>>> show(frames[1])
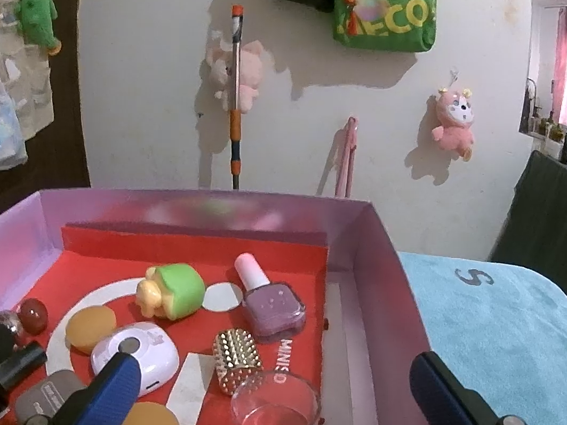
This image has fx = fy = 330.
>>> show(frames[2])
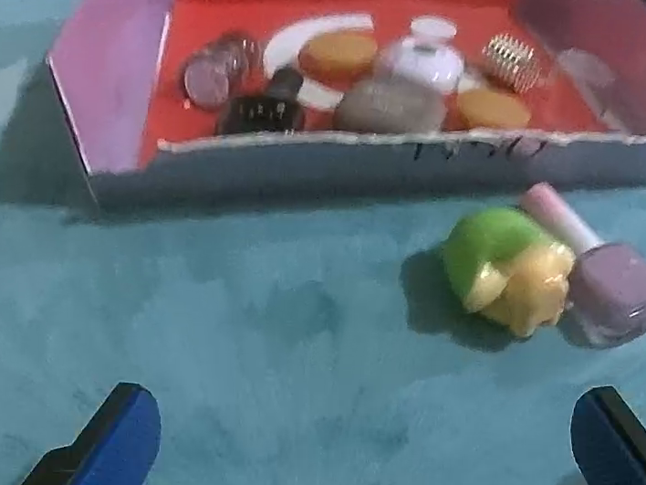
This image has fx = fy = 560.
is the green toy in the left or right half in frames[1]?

left

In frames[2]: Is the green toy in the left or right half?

right

